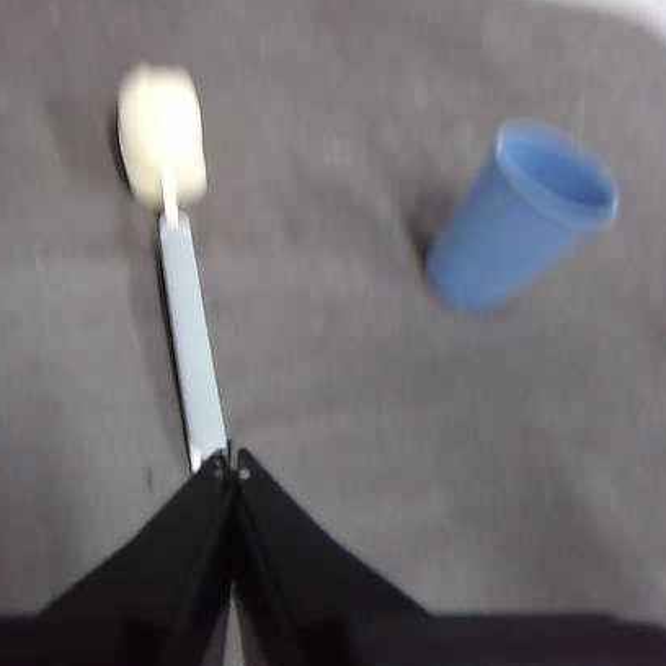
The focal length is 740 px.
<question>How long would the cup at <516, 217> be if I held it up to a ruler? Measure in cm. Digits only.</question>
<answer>12.2</answer>
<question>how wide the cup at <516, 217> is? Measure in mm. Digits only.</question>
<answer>69</answer>
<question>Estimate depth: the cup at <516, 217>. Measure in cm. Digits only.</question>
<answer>44.4</answer>
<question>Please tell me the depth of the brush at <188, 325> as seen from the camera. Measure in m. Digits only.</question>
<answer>0.395</answer>
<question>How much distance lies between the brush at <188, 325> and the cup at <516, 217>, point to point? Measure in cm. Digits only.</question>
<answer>20.9</answer>
